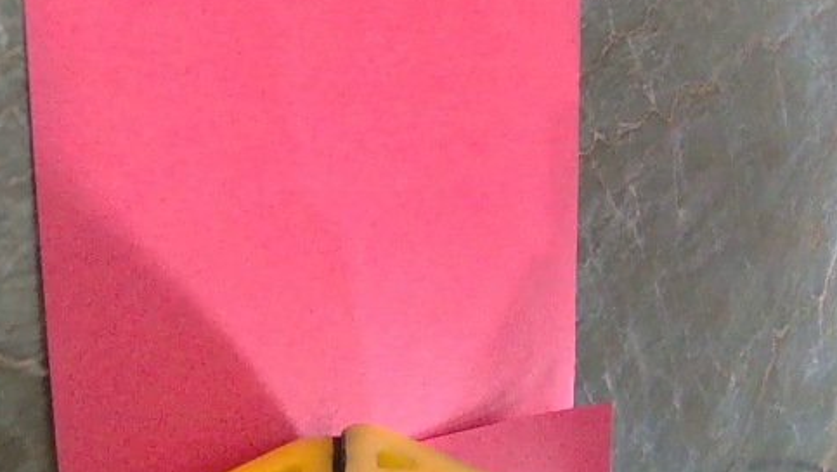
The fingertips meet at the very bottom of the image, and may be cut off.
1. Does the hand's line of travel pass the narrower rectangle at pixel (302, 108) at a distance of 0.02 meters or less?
No.
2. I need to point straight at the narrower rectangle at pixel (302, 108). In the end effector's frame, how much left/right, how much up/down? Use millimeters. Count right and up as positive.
[-7, 45]
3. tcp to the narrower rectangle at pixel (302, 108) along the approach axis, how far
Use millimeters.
17
